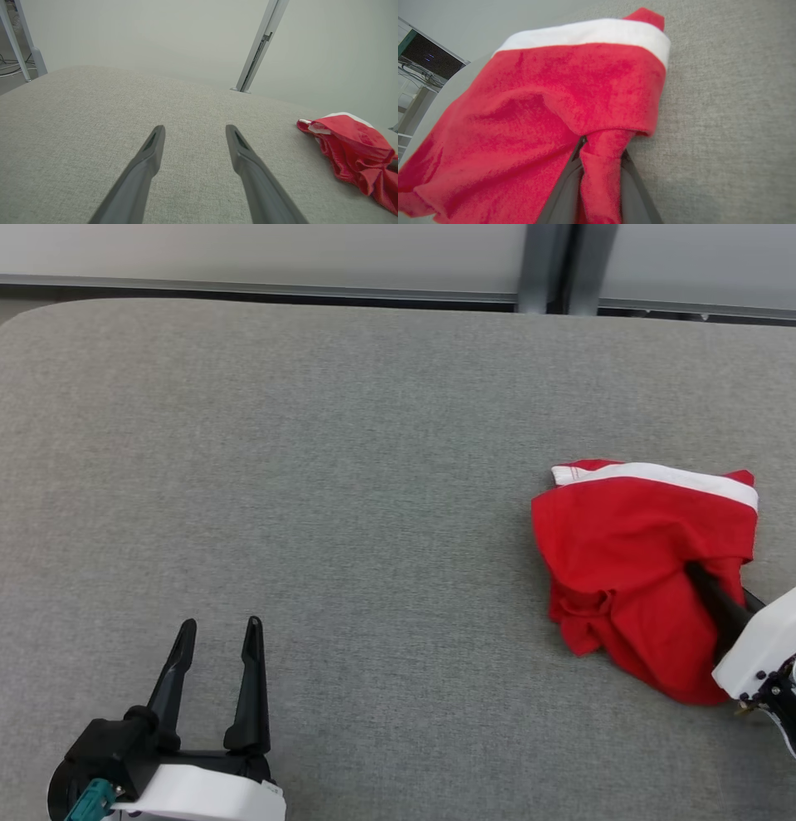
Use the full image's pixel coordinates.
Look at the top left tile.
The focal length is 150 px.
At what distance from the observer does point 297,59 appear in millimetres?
675

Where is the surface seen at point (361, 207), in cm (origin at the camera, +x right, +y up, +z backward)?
(21.2, -11.6, -18.4)

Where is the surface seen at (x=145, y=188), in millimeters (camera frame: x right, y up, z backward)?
(-24, -32, -69)

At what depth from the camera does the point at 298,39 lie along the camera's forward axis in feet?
2.06

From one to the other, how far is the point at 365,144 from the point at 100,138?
348 mm

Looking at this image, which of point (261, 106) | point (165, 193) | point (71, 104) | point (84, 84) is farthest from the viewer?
point (261, 106)

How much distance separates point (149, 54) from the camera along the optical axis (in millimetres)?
676

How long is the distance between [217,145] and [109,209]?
17.7cm

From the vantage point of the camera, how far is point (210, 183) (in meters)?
0.17

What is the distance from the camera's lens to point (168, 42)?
2.109 feet

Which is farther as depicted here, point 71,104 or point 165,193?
point 71,104

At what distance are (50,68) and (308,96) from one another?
1326mm

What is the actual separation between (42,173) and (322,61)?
0.95 metres

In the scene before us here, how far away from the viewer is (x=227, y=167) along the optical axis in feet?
0.63

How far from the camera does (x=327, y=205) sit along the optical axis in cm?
17.8

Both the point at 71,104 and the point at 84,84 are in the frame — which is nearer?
the point at 71,104

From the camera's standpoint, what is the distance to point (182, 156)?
19.3 cm
